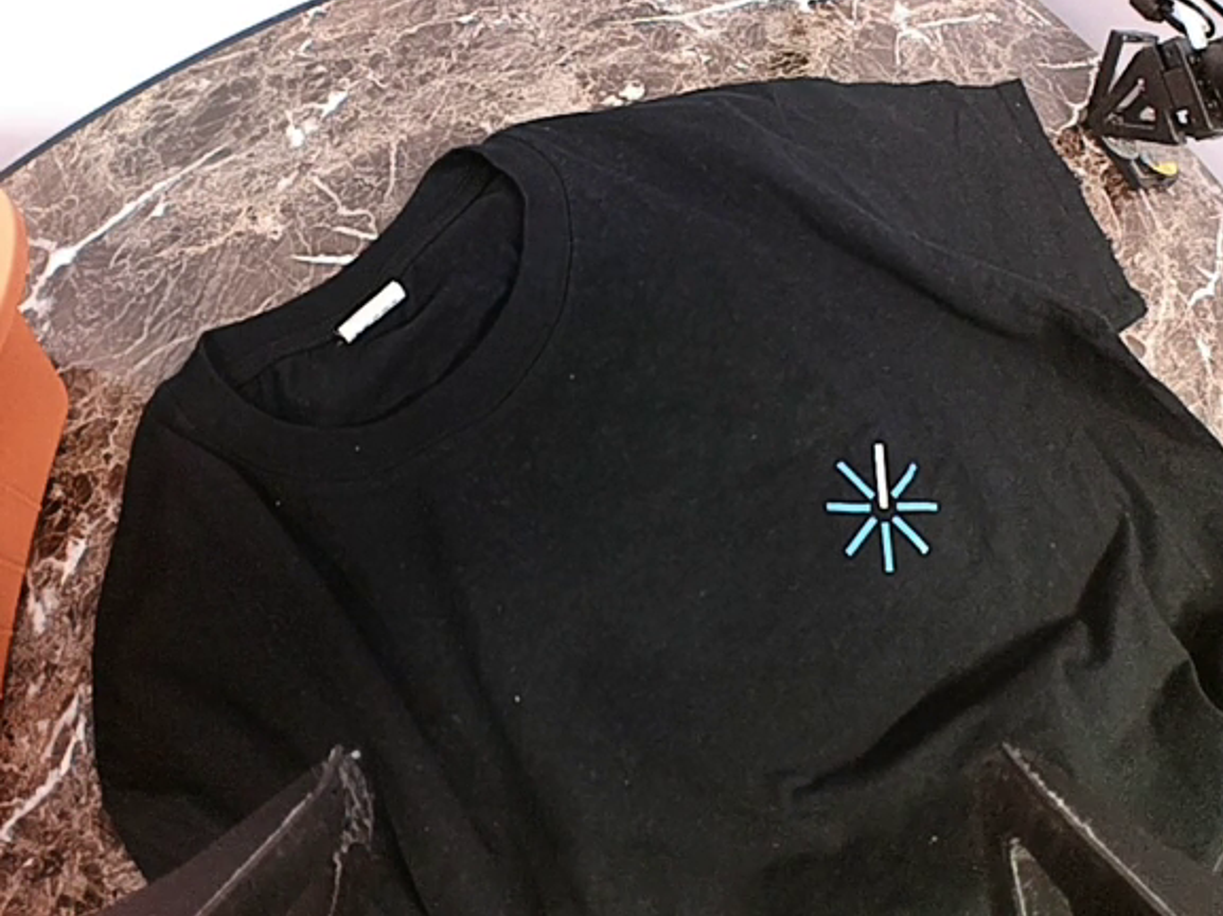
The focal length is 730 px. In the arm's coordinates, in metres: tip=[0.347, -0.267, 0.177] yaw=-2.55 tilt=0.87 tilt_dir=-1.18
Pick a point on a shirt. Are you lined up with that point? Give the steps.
Shirt: at (639, 389)
Going straight down, the gripper lands at: (575, 756)
Offset right in the picture ~ 0.022 m
Offset up in the picture ~ 0.141 m
Picture right, in the arm's axes = (cos(yaw), sin(yaw)) = (cos(-2.55), sin(-2.55)) = (-0.830, -0.558)
Picture up, in the arm's axes = (-sin(yaw), cos(yaw)) = (0.558, -0.830)
Move = offset right * picture right + offset up * picture up = 0.022 * (-0.830, -0.558) + 0.141 * (0.558, -0.830) = (0.060, -0.129) m
Target = tip + move = (0.347, -0.267) + (0.060, -0.129) = (0.407, -0.396) m
Distance to move = sqrt(0.060**2 + (-0.129)**2) = 0.142 m
Lined up (within 0.02 m)? 0.142 >= 0.02, so no
